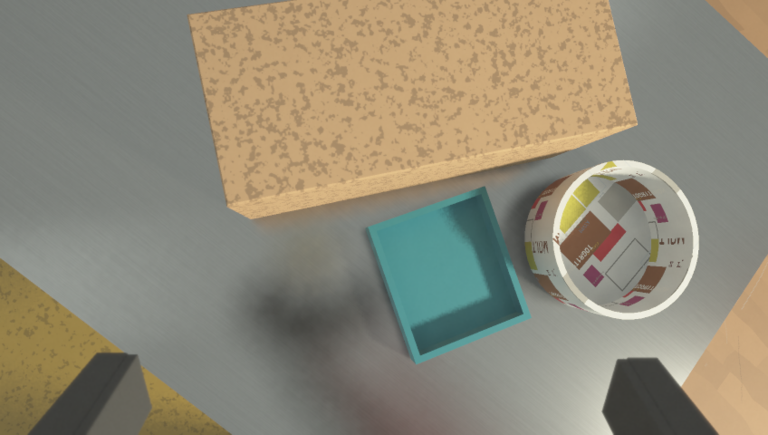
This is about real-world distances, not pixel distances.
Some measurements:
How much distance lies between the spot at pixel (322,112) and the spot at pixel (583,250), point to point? 20.5 cm
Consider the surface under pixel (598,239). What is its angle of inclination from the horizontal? 0 degrees
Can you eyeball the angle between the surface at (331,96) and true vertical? 90 degrees
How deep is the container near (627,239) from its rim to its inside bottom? 3.7 cm
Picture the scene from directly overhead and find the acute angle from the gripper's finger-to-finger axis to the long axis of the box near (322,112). 13 degrees
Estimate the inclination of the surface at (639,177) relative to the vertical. 1 degree
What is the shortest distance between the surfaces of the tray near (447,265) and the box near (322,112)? 1.0 cm
